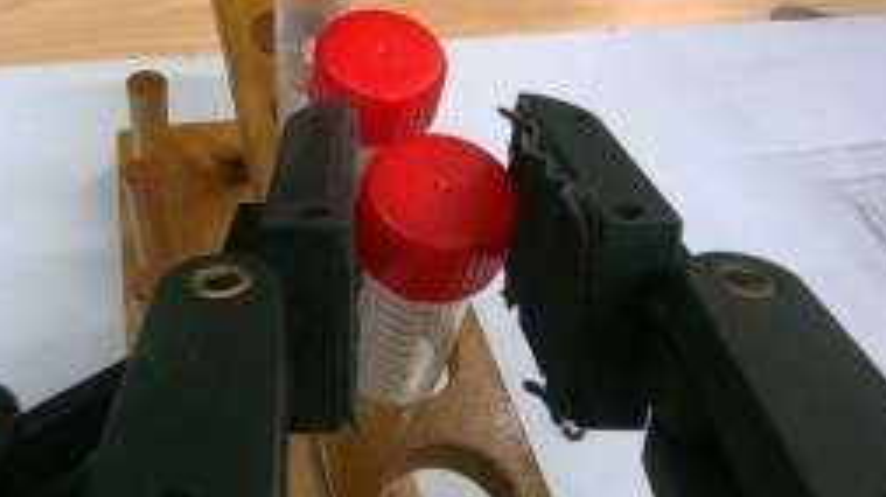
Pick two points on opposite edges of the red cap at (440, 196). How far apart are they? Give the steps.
Physical size ~ 2.0 cm
Endpoints: (423, 297), (450, 138)
Apparent size = sqrt((450 - 423)**2 + (297 - 138)**2) = 161 px
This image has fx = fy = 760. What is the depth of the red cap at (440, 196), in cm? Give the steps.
Depth = focal length * physical size / apparent size = 760 * 2.0 / 161 = 9.4 cm
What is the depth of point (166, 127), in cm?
19.5
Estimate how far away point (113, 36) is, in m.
0.35
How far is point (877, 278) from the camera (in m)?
0.28
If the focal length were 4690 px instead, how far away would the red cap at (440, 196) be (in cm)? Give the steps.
Depth = focal length * physical size / apparent size = 4690 * 2.0 / 161 = 58.3 cm
